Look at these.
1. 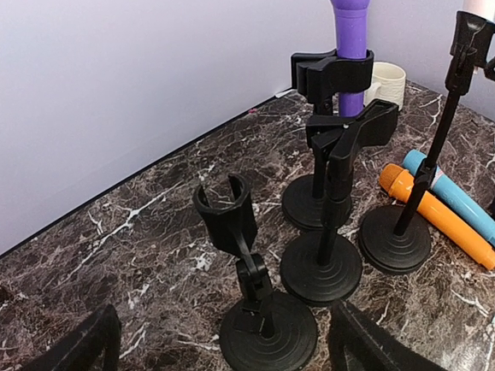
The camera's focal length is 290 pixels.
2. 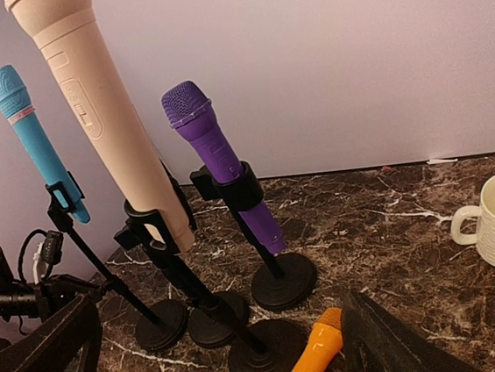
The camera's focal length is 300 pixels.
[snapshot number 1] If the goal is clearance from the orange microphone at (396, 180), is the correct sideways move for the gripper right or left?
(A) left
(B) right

A

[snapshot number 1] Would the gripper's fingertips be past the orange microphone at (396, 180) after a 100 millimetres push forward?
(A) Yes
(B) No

B

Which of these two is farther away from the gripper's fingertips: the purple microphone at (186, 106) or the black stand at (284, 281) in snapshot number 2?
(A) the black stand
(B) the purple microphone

A

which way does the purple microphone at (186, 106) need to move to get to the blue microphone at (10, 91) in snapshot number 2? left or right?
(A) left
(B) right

A

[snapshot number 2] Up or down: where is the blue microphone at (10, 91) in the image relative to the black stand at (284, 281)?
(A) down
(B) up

B

